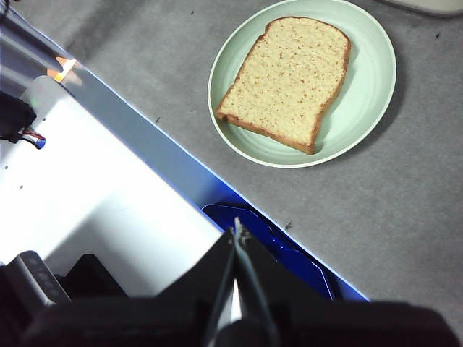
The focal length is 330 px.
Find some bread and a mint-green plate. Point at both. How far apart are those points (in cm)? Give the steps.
Bread: pixel (291, 74), depth ≈ 35.5 cm
Mint-green plate: pixel (359, 108), depth ≈ 33.7 cm
Gap in the image plane ≈ 7.8 cm
Depth gap = 35.5 − 33.7 = 1.8 cm
Total distance = √(gap in the image plane² + depth gap²) = √(7.8² + 1.8²) = 8.0 cm
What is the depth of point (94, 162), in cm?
43.9
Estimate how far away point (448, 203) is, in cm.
29.5
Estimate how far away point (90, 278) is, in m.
0.39
